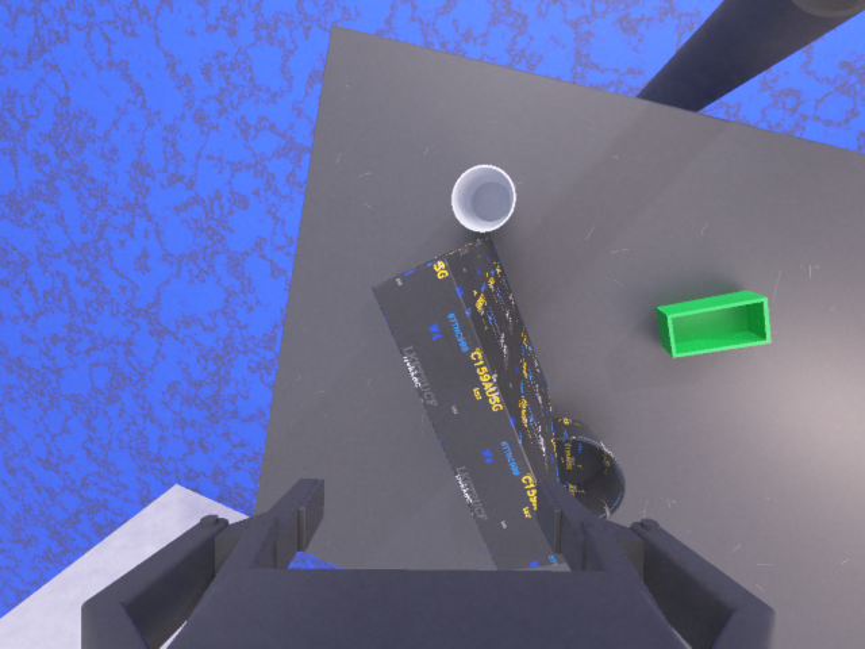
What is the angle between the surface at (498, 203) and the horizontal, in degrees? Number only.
0
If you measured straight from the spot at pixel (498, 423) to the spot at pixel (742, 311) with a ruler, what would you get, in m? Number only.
0.331
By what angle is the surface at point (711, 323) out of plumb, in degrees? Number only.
90
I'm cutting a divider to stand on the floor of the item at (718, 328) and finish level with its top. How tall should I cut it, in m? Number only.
0.031
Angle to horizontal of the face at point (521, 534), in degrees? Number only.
0
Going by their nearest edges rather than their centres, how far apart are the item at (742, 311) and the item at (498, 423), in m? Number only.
0.125
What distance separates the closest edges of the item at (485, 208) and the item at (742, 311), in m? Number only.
0.179
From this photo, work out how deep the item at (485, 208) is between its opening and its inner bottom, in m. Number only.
0.078
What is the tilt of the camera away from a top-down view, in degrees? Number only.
20
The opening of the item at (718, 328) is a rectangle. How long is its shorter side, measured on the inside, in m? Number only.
0.038
